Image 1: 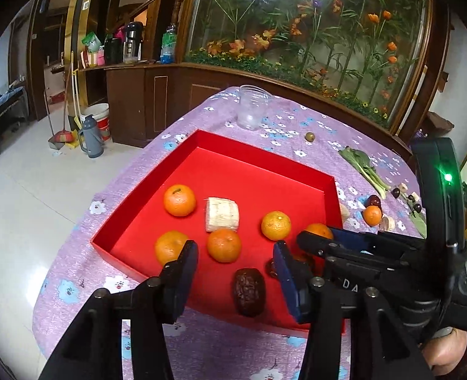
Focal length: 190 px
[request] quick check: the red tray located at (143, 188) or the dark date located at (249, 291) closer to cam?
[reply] the dark date
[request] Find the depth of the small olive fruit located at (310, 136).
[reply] 17 inches
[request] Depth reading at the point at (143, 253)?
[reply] 6 inches
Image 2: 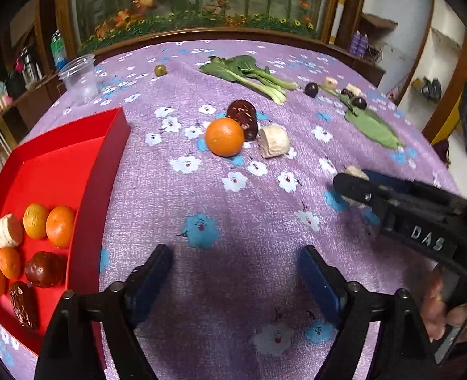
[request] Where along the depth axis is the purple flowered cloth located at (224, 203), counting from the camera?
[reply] 6 inches
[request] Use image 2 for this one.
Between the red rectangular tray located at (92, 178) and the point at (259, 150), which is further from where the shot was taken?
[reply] the point at (259, 150)
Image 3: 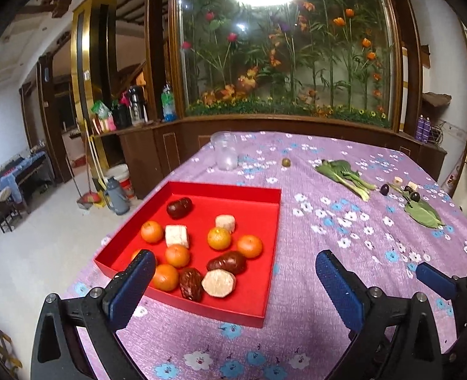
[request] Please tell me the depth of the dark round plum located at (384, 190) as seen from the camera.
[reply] 13 inches
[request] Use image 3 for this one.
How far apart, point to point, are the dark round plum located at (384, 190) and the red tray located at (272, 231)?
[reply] 12 inches
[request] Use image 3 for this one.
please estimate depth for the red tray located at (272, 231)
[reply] 11 inches
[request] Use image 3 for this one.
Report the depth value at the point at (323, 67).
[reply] 43 inches
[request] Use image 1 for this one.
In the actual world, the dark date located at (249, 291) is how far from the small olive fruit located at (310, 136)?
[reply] 16 inches
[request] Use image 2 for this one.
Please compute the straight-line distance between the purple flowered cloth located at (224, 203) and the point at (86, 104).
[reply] 13 inches
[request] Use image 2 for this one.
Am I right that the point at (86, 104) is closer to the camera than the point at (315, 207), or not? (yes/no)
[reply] no
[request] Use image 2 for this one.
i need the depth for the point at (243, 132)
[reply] 6 inches
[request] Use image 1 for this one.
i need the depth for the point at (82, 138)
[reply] 49 inches
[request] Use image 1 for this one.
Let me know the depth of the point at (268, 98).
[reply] 15 inches
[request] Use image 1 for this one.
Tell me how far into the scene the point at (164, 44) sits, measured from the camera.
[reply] 39 inches
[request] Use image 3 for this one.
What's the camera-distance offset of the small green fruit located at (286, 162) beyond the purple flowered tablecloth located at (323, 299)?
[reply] 12 inches
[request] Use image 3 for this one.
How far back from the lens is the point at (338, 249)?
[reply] 9 inches
